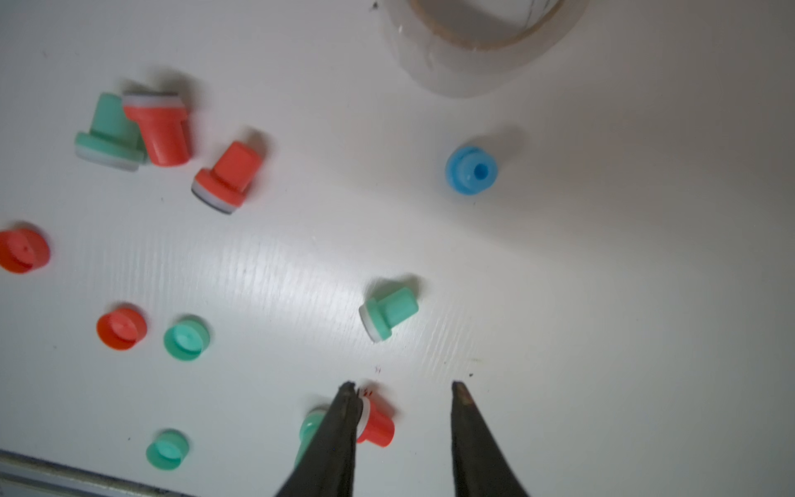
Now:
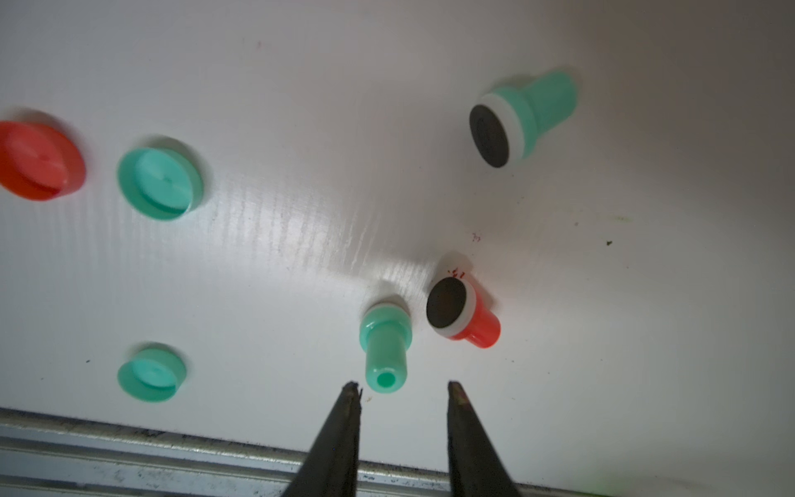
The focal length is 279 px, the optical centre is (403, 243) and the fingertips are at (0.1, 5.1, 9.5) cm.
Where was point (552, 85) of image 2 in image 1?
[398, 298]
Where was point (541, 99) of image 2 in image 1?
[391, 309]
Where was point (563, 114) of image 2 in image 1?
[409, 314]
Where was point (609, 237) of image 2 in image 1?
[470, 371]
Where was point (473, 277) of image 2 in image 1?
[378, 395]
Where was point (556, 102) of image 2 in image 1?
[401, 310]
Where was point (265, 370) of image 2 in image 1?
[241, 449]
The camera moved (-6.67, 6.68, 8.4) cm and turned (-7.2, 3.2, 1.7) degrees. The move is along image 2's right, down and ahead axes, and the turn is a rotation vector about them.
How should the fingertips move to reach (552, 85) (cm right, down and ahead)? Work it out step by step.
In image 1: (398, 298)
Lens distortion: small, but non-square pixels can throw off triangulation
Depth ≈ 11.0 cm
Right of the camera ≈ 5.9 cm
Down from the camera ≈ -5.8 cm
Offset = (right, down, depth) − fingertips = (5.9, -5.8, 11.0) − (0.1, 5.1, 9.5) = (5.8, -10.9, 1.5) cm
Between the fingers? no
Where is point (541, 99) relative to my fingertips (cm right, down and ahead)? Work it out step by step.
In image 1: (391, 309)
Lens distortion: small, but non-square pixels can throw off triangulation
Depth ≈ 10.8 cm
Right of the camera ≈ 5.3 cm
Down from the camera ≈ -5.2 cm
Offset = (right, down, depth) − fingertips = (5.3, -5.2, 10.8) − (0.1, 5.1, 9.5) = (5.2, -10.3, 1.3) cm
Between the fingers? no
